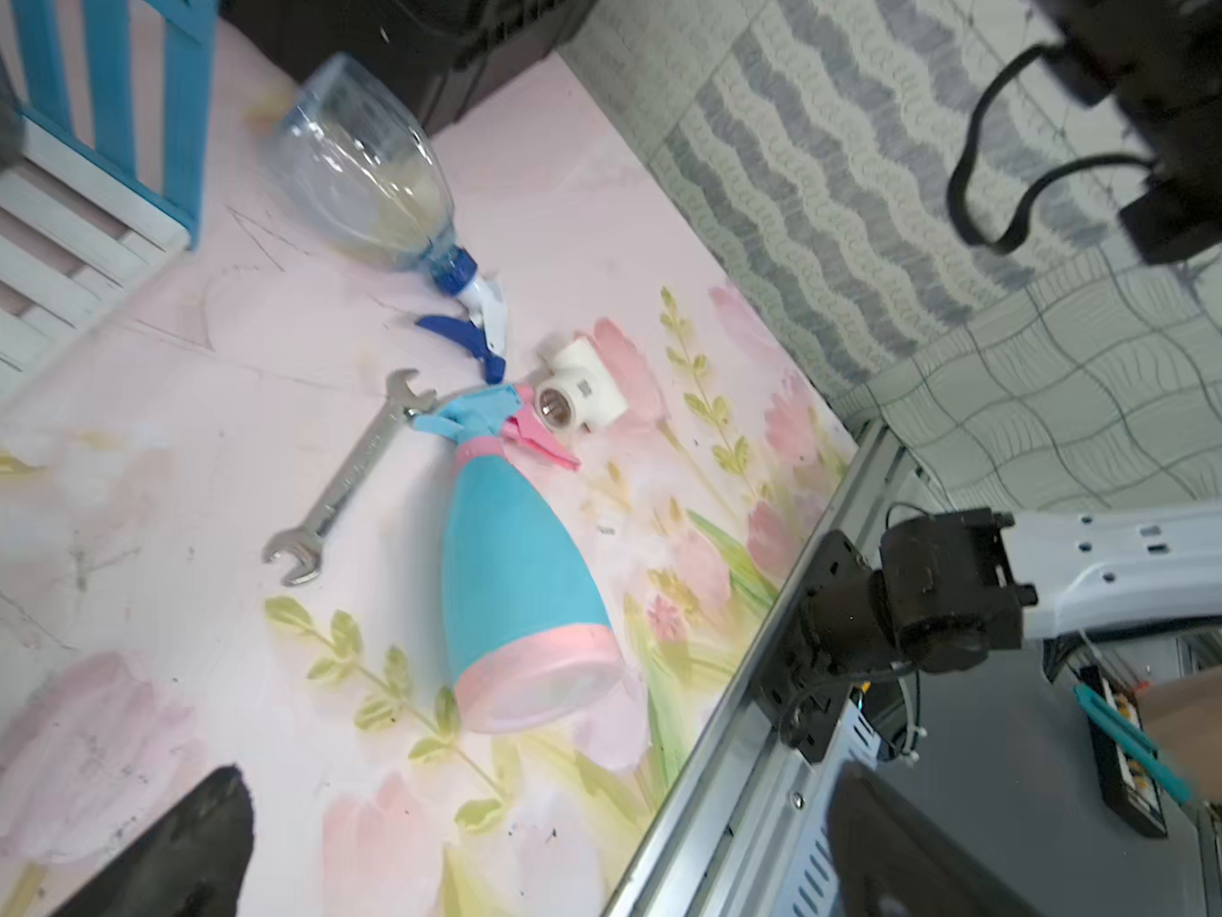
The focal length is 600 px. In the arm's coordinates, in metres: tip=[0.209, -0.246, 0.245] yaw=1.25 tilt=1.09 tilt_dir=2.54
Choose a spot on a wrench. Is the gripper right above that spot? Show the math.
Wrench: pixel (297, 540)
Going straight down, the gripper lands at: (306, 833)
Error right in the picture: about -0.030 m
Error up in the picture: about 0.124 m
Picture right, in the arm's axes = (cos(yaw), sin(yaw)) = (cos(1.25), sin(1.25)) = (0.315, 0.949)
Picture up, in the arm's axes = (-sin(yaw), cos(yaw)) = (-0.949, 0.315)
Move = error right * picture right + error up * picture up = -0.030 * (0.315, 0.949) + 0.124 * (-0.949, 0.315) = (-0.127, 0.011) m
New position = tip + move = (0.209, -0.246) + (-0.127, 0.011) = (0.082, -0.235) m
Distance to move = sqrt((-0.127)^2 + 0.011^2) = 0.127 m
Lined up (within 0.02 m)? 0.127 >= 0.02, so no
